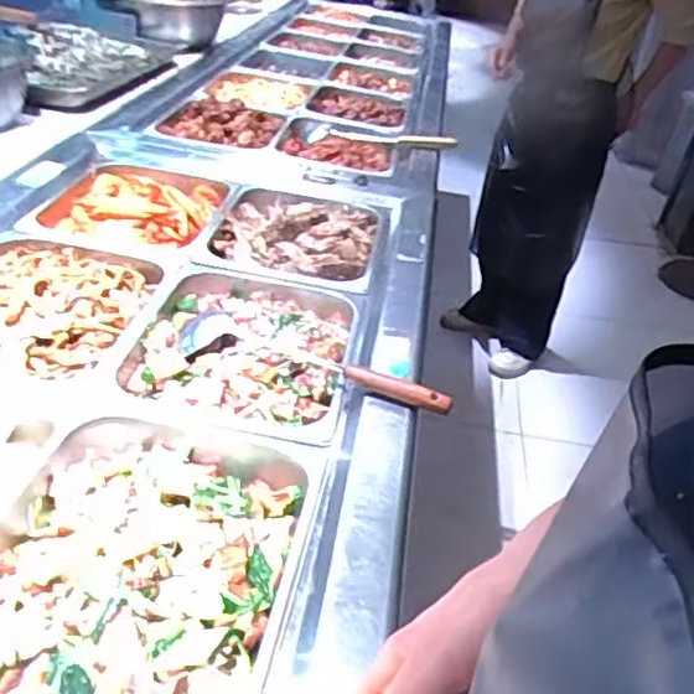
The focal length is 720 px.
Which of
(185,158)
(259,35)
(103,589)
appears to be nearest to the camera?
(103,589)

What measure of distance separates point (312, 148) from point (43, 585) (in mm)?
1132

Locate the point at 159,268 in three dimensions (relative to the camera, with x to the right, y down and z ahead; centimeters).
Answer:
(-25.9, -10.8, 99.3)

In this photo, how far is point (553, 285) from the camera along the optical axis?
234.9cm

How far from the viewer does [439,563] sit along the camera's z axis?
195.7 cm

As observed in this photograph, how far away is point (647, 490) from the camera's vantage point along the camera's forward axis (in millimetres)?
192

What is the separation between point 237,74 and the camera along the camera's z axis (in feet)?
5.976

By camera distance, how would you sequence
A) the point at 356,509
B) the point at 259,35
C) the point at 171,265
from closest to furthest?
the point at 356,509 < the point at 171,265 < the point at 259,35

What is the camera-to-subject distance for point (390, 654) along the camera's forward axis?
392 millimetres

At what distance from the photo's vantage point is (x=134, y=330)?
2.922ft

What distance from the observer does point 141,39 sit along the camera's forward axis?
1735mm

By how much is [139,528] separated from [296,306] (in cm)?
42.4

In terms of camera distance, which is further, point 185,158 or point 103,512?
point 185,158

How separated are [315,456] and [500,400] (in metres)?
1.587

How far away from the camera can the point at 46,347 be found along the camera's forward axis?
2.618 feet

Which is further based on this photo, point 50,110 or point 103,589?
point 50,110

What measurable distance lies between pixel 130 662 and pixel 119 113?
3.880ft

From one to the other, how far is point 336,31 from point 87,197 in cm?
179.0

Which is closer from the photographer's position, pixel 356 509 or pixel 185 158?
pixel 356 509

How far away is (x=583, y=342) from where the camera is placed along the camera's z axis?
2.517m

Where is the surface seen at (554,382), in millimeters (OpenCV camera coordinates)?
(658, 112, 2285)

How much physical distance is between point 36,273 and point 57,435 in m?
0.275

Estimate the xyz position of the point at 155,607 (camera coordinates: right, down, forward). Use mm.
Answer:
(-150, 204, 564)
